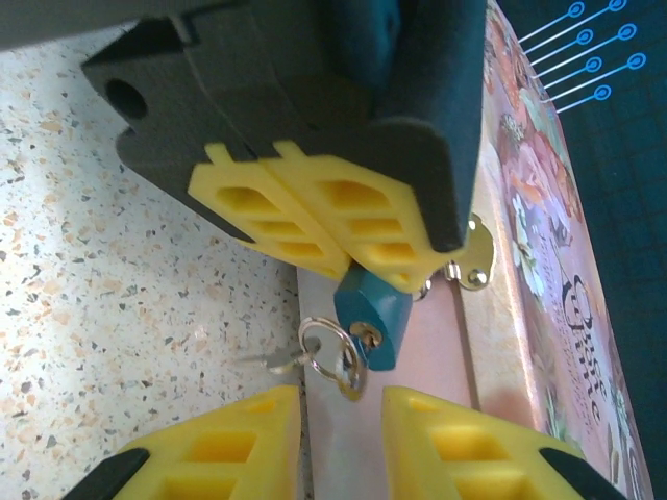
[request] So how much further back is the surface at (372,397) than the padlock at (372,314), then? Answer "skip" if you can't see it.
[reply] 4.3 centimetres
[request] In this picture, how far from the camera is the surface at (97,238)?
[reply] 13.1 centimetres
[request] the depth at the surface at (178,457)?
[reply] 6.2 centimetres
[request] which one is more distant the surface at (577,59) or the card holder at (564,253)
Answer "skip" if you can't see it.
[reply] skip
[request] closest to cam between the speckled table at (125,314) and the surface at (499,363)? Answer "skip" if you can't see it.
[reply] the surface at (499,363)
